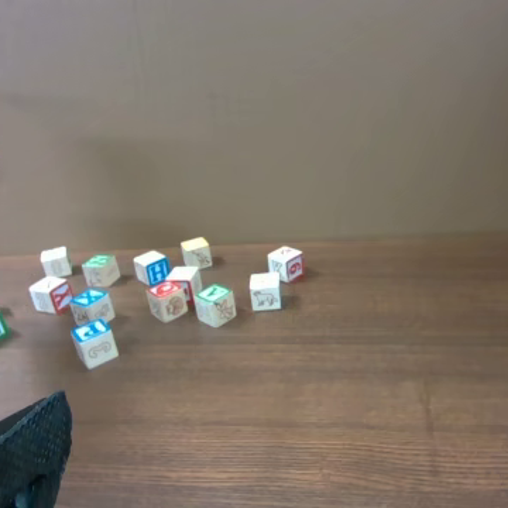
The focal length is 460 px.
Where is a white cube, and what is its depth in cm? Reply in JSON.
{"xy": [93, 339], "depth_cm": 41.0}
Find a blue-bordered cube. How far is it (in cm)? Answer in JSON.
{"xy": [91, 304], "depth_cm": 46.3}
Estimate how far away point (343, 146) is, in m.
0.574
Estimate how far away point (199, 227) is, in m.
0.641
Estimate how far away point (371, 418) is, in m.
0.335
